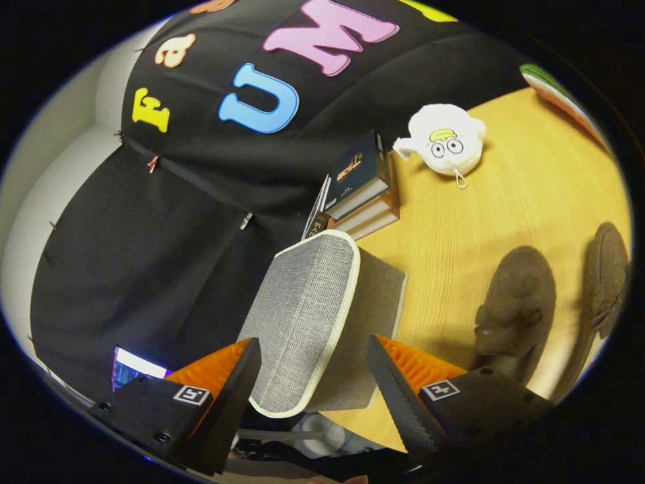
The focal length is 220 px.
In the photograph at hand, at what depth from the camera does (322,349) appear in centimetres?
19.4

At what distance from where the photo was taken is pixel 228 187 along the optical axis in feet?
3.778

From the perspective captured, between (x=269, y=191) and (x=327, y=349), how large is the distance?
3.467 ft

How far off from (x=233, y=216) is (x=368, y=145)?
98.9 cm

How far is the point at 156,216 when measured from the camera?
40.24 inches

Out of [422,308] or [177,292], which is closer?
[422,308]

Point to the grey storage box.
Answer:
(310, 316)

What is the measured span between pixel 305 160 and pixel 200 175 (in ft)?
2.250

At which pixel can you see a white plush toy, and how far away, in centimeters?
(443,141), 31.2 centimeters

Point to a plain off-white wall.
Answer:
(61, 174)

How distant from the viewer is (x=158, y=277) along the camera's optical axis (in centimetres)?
91.7

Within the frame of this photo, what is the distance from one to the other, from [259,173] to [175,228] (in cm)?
60.2

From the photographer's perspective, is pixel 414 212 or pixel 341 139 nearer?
pixel 414 212

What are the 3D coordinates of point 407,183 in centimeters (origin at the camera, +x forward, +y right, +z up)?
(50.0, 20.9, 16.5)

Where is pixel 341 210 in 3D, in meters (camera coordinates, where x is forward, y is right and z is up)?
(0.482, 0.042, 0.079)

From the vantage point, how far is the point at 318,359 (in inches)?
7.41

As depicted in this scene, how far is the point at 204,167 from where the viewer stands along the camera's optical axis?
3.438 ft

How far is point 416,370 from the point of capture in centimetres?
8.8

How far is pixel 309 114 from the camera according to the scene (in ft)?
2.227

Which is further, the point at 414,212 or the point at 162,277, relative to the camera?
the point at 162,277

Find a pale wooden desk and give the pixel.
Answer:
[504,202]
